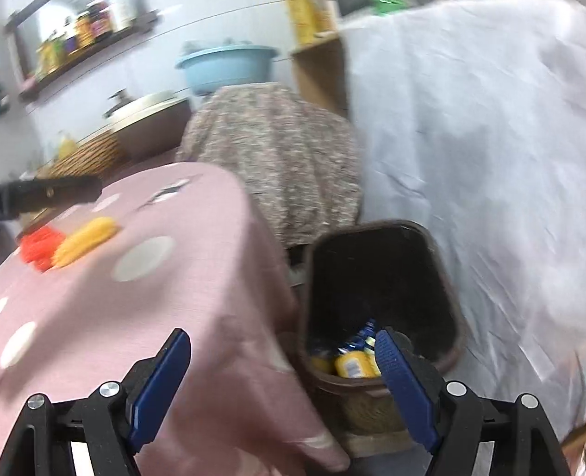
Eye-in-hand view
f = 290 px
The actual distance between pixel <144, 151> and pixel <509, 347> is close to 95 cm.
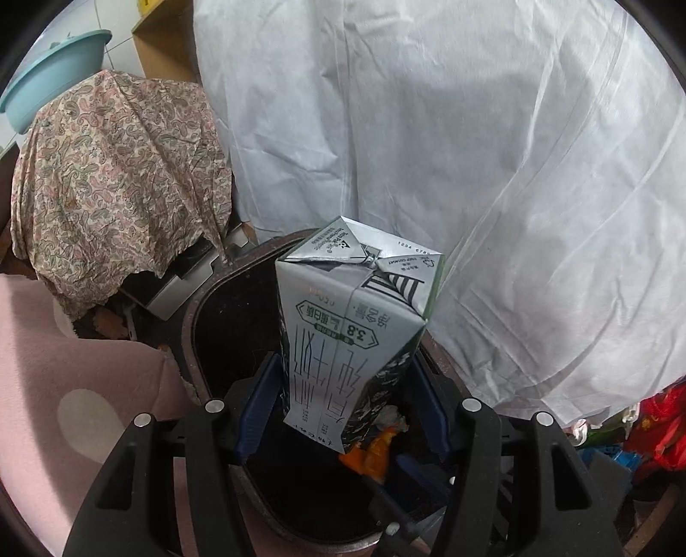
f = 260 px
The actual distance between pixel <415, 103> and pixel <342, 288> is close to 15 cm.
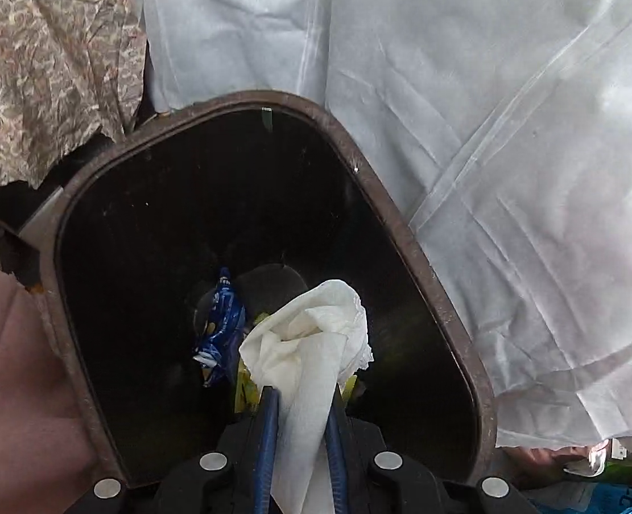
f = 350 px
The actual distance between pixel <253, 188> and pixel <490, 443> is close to 26 cm.
